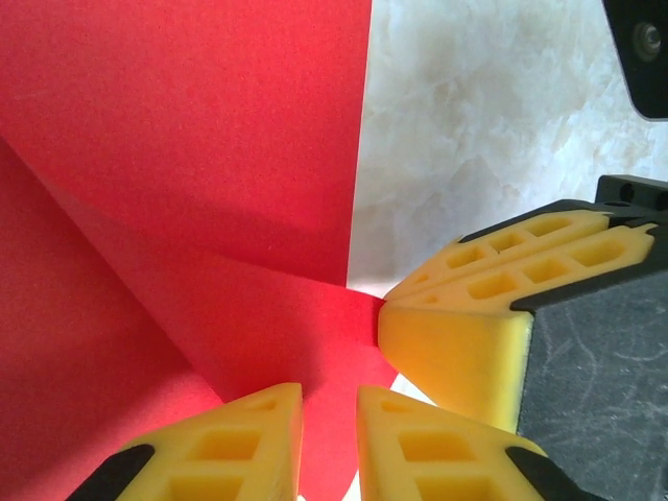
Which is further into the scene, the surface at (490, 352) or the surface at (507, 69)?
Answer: surface at (507, 69)
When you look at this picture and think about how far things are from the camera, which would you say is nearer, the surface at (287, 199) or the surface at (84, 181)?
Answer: surface at (84, 181)
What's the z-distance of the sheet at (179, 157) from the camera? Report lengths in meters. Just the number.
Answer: 0.093
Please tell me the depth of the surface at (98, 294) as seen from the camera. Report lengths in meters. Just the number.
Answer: 0.087
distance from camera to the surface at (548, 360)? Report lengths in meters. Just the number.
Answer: 0.074
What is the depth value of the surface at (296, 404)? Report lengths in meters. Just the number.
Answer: 0.085
